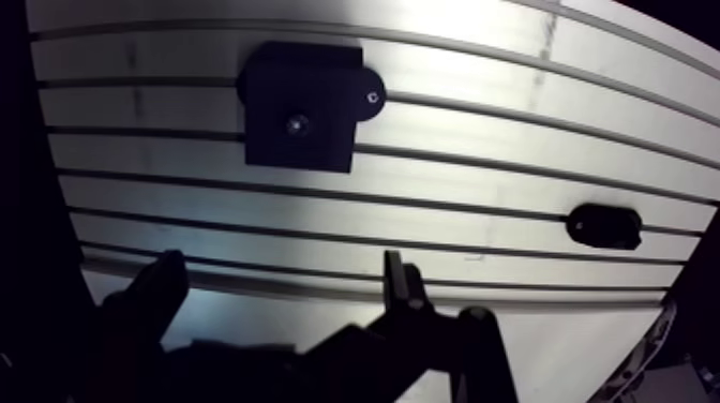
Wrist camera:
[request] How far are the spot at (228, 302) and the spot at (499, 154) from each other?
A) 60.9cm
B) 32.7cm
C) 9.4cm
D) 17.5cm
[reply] B)
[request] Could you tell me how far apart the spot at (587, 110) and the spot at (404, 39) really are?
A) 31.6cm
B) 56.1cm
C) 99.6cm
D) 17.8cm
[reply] D)
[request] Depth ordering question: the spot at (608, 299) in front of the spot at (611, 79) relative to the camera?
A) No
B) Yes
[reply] A)
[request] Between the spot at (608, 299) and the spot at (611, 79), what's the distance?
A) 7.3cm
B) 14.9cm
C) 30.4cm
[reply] C)
